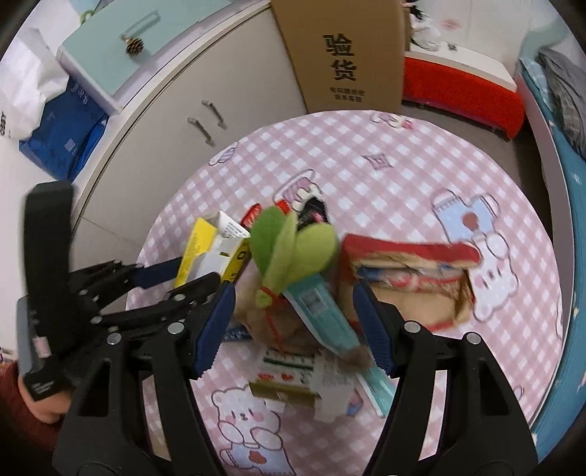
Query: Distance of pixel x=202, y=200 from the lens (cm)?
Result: 27.4 cm
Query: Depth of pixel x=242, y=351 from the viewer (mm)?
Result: 190 mm
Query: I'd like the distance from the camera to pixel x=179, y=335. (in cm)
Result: 6.9 cm
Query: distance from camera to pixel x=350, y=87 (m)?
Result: 0.801 m
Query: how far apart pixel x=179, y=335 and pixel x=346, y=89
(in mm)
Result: 1010 mm
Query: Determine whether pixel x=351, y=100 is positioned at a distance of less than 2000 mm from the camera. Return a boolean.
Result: true
